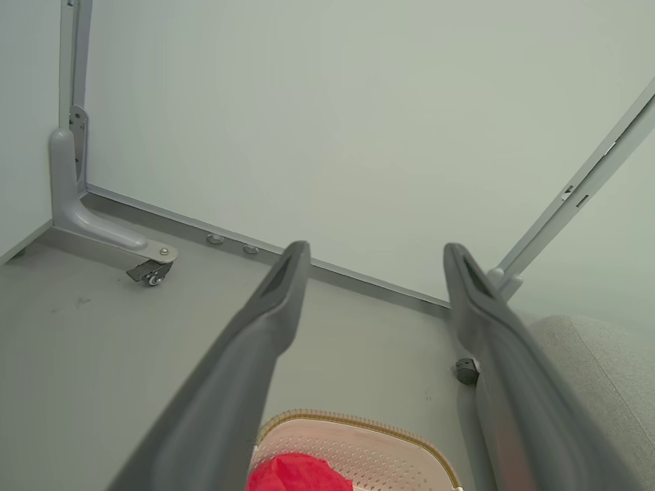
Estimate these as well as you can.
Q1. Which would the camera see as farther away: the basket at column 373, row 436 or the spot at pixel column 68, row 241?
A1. spot at pixel column 68, row 241

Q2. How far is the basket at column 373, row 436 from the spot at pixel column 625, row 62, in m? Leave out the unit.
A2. 0.779

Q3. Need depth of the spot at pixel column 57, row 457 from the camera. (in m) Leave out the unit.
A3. 0.454

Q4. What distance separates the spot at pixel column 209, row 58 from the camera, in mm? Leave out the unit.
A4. 576

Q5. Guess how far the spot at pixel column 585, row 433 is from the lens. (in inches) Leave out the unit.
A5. 2.0

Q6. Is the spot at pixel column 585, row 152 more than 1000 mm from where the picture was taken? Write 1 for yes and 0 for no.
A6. 0

